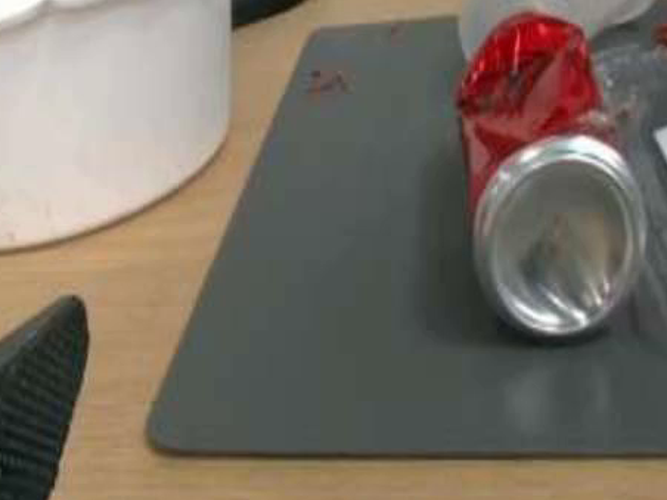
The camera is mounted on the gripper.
Q: At what distance from the camera does the point at [520, 413] appear?
[A] 22.4 cm
[B] 35.1 cm
A: A
Q: Which is at less depth: the red soda can at pixel [542, 164] or the point at [523, 3]?
[A] the red soda can at pixel [542, 164]
[B] the point at [523, 3]
A: A
Q: Please determine whether the point at [365, 14] is closer to the camera than the point at [636, 468].
[A] Yes
[B] No
A: B
Q: Which is the more distant of the point at [309, 387] and the point at [554, 487]?
[A] the point at [309, 387]
[B] the point at [554, 487]
A: A
Q: Find the depth of the point at [15, 306].
[A] 17.7 cm
[B] 31.6 cm
[C] 101.1 cm
[D] 56.5 cm
A: B
